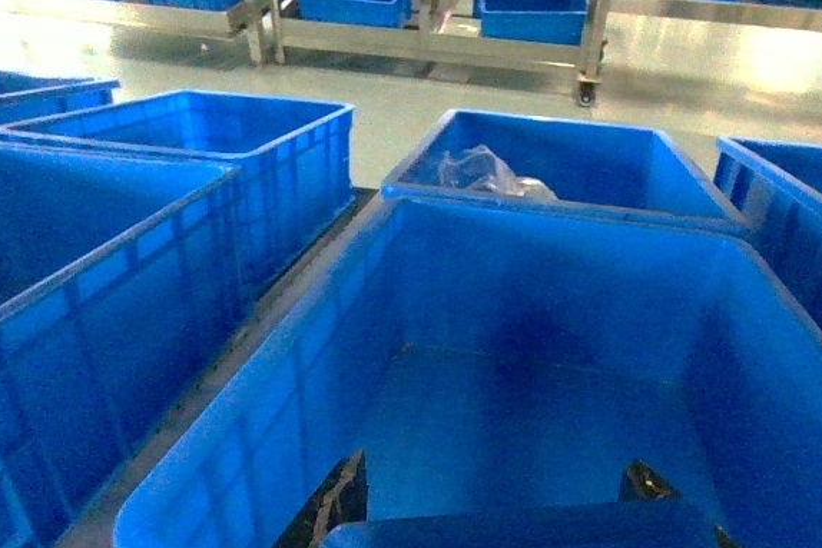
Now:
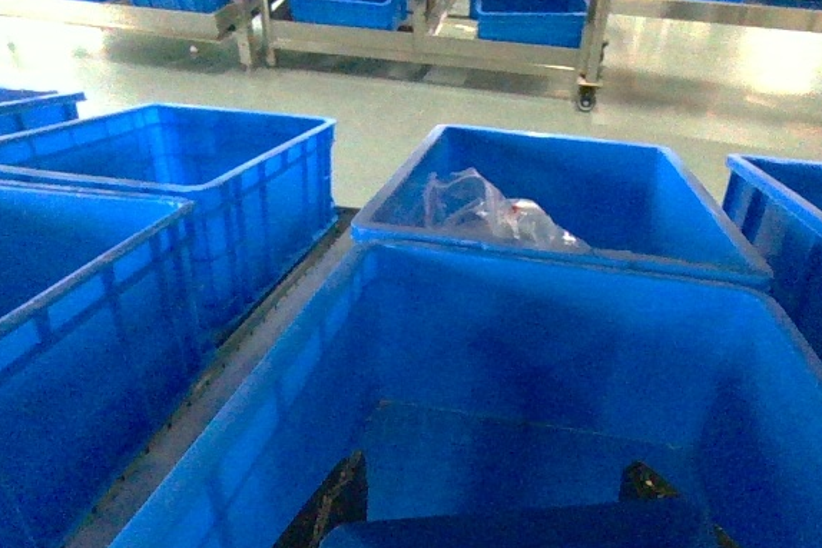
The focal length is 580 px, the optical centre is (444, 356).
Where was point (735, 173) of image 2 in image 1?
[724, 153]
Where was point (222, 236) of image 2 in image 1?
[260, 202]
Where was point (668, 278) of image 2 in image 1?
[658, 227]
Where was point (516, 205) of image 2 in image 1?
[522, 182]
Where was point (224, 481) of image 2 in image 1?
[301, 358]
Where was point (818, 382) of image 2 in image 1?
[781, 299]
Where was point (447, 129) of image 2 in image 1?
[458, 113]
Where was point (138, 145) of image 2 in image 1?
[170, 128]
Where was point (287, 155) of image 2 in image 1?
[313, 133]
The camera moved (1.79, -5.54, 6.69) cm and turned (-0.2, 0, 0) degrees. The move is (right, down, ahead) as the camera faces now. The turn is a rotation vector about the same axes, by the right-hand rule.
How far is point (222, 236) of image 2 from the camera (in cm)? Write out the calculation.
Same point in image 1: (260, 202)
Lens distortion: small
Without the rotation = (260, 202) rotated by (0.2, 0, 0) degrees = (260, 200)
Shift in x = 260 - 222 = 38 px
Pixels from centre = 260 - 444 = -184 px
Depth = (focal length × move right - pixels from centre × move ahead) / shift = (580 × 1.79 - (-184) × 6.69) / 38 = (1038.2 - (-1230.96)) / 38 = 2269.16 / 38 = 59.7 cm
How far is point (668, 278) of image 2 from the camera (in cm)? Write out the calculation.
Same point in image 1: (658, 227)
Lens distortion: small
Without the rotation = (658, 227) rotated by (0.2, 0, 0) degrees = (658, 225)
Shift in y = 225 - 278 = -53 px
Pixels from centre = 225 - 356 = -131 px
Depth = (focal length × move down - pixels from centre × move ahead) / shift = (580 × (-5.54) - (-131) × 6.69) / (-53) = (-3213.2 - (-876.39)) / (-53) = -2336.81 / (-53) = 44.1 cm
